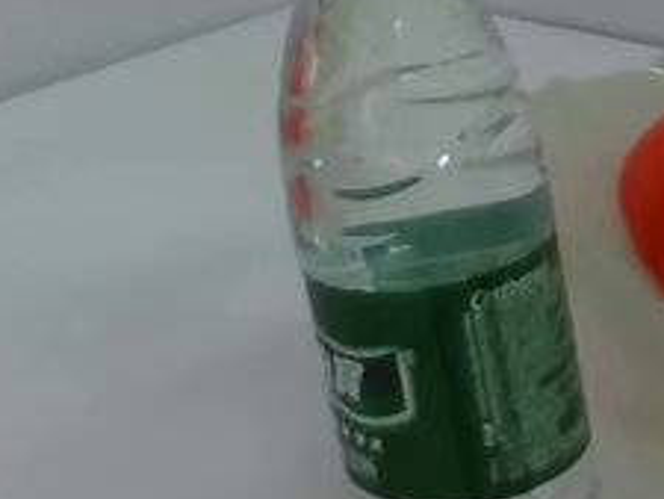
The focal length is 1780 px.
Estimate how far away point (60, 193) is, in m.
0.789
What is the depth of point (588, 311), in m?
0.537
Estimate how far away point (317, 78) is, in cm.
40.4
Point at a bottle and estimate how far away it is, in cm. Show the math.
Location: (438, 284)
Edge pixels: (292, 239), (547, 188)
Size in the image = √((547 - 292)² + (239 - 188)²) = 260 px
Actual size ≈ 5.9 cm
Distance = focal length × actual size / size in the image = 1780 × 5.9 / 260 = 40.4 cm
